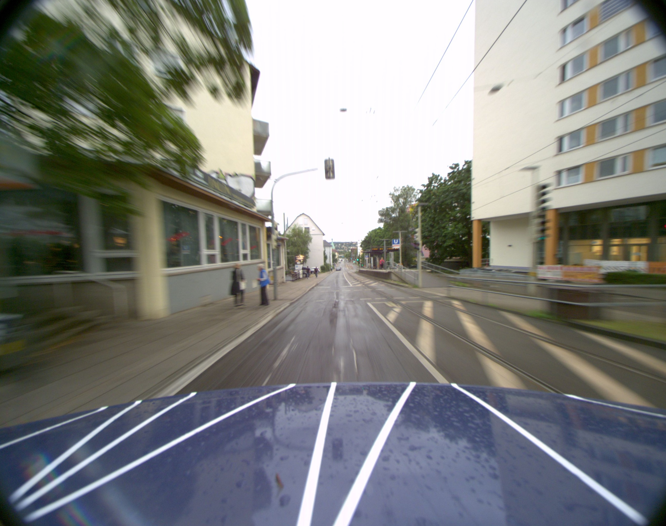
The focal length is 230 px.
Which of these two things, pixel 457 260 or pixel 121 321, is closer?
pixel 121 321

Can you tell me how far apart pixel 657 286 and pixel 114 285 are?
21009mm

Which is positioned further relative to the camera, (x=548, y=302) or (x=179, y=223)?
(x=179, y=223)

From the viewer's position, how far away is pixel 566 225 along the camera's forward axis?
812 inches

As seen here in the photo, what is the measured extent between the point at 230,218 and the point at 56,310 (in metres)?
6.75

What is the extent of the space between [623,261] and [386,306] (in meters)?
21.4

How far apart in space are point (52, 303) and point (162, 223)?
10.6ft

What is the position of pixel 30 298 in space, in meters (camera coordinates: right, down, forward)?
(-7.21, 0.78, 5.56)

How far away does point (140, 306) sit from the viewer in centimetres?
628

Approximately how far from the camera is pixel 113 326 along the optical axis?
6128 mm

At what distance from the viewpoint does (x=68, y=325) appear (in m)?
5.31

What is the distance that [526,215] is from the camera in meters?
21.1

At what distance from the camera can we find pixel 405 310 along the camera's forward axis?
335 inches

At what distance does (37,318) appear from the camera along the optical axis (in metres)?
5.41

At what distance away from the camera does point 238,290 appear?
8.21 meters

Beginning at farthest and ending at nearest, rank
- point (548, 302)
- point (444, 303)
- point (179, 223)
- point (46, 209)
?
point (444, 303)
point (179, 223)
point (548, 302)
point (46, 209)

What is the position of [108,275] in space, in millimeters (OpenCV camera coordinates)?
(-6212, 265, 6434)

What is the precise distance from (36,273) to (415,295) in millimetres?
13635

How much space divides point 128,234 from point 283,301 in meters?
6.17

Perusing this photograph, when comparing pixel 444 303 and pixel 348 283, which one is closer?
pixel 444 303

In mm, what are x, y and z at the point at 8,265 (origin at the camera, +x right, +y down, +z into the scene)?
(-3806, 1, 2728)

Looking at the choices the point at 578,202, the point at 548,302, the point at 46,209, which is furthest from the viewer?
the point at 578,202

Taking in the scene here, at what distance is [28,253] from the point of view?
581 centimetres
